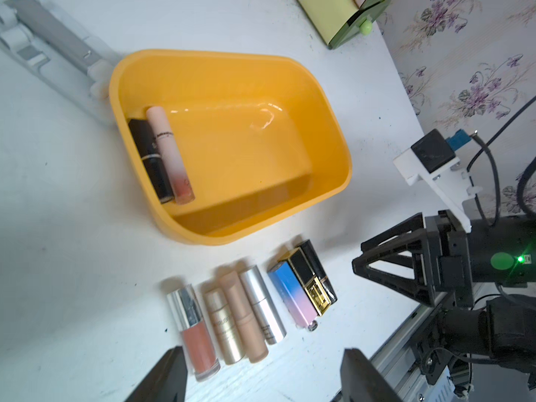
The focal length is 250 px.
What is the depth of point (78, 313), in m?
0.19
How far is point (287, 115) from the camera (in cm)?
35.7
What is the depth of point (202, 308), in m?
0.24
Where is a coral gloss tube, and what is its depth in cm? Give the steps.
Position in the image: (196, 340)
Endpoints: (181, 337), (207, 328)
Span in pixels = sqrt((207 - 181)**2 + (337 - 328)**2) = 28 px
Actual span ~ 2.2 cm
Distance from the camera = focal length * actual span / span in pixels = 250 * 2.2 / 28 = 19.6 cm
